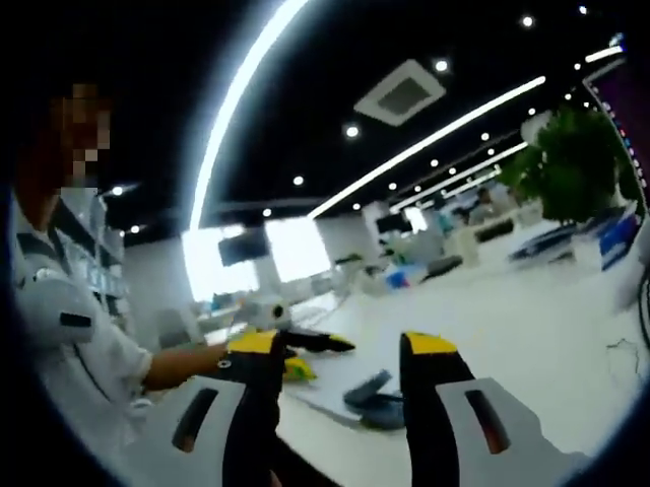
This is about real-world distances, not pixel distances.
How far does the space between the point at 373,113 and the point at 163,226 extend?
4.658m

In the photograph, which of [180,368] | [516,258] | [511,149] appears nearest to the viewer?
[180,368]

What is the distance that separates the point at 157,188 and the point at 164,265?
174.3 centimetres

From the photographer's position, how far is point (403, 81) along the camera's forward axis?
187.6cm

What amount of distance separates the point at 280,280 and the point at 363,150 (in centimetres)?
330.4

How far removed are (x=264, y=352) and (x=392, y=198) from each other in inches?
217.44

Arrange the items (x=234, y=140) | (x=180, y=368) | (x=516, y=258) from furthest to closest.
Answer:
(x=234, y=140)
(x=516, y=258)
(x=180, y=368)

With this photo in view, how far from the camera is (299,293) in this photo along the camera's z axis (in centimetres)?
476.4

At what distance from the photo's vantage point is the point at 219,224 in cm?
443.7

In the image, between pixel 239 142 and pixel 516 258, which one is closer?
pixel 516 258

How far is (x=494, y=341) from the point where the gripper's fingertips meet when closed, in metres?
0.191

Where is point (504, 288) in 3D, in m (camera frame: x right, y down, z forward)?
(0.313, 0.099, 0.307)

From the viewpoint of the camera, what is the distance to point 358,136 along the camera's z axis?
3.250 metres

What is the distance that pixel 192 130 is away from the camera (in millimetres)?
1953

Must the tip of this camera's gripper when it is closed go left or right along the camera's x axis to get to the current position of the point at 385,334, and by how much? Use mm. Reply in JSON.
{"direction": "right", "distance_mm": 78}

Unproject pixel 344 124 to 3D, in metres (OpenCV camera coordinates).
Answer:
(0.112, -1.646, 2.872)

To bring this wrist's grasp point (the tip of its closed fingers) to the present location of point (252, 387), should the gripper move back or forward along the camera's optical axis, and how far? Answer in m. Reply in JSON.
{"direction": "back", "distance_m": 0.071}

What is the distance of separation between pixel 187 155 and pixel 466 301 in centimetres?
327.2

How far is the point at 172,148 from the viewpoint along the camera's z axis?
2036 millimetres

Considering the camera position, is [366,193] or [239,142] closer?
[239,142]

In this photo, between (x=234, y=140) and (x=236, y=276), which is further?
(x=236, y=276)

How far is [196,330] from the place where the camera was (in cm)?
195.2

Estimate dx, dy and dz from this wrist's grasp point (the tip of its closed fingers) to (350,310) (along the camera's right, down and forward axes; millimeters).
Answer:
(33, 184, 534)

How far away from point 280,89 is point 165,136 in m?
1.540

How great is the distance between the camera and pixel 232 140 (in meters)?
2.450

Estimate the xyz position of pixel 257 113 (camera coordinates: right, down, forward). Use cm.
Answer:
(-95.6, -147.7, 215.7)

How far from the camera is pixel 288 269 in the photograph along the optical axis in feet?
16.365
